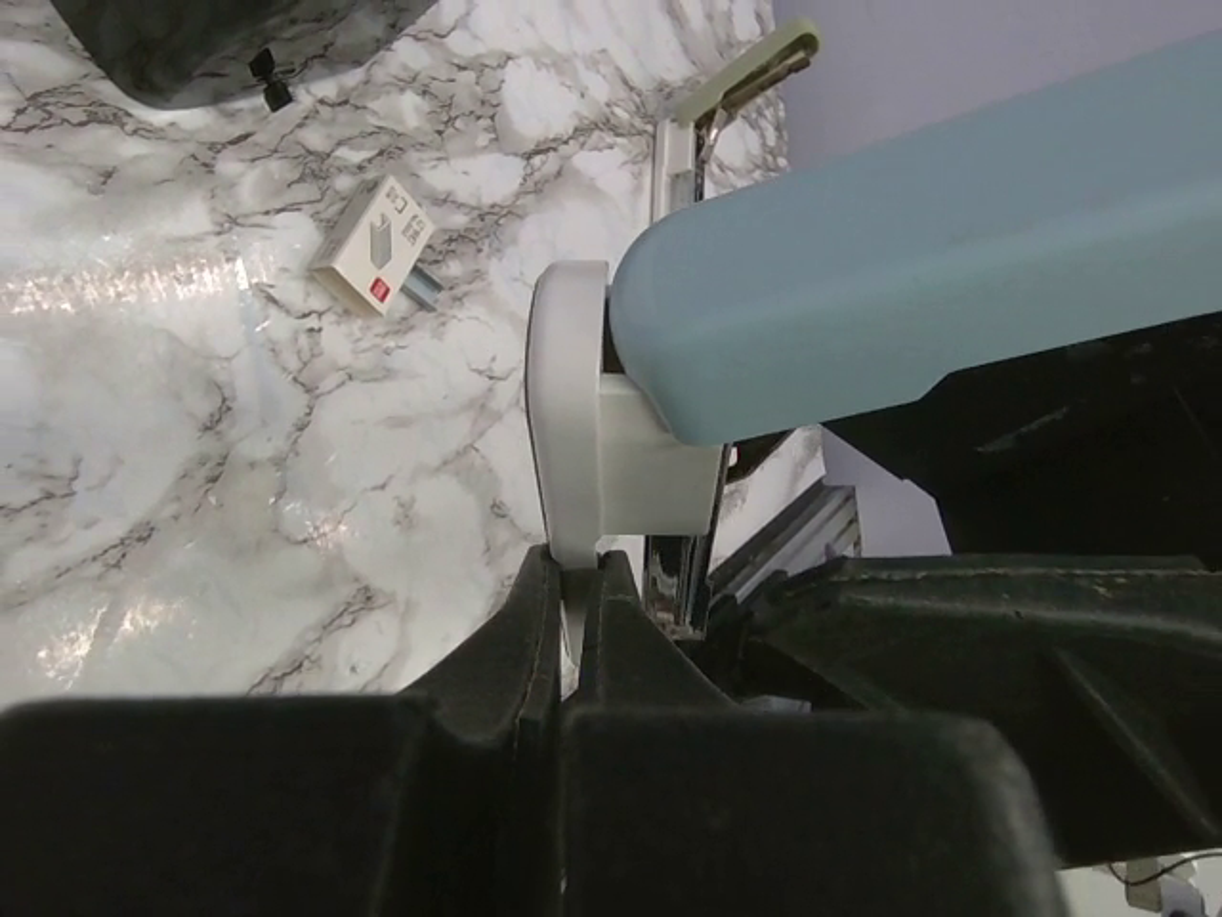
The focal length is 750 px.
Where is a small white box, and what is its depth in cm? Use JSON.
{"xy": [375, 243], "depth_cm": 31.0}
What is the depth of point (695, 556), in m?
0.138
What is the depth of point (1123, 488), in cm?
13.9
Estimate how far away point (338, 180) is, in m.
0.313
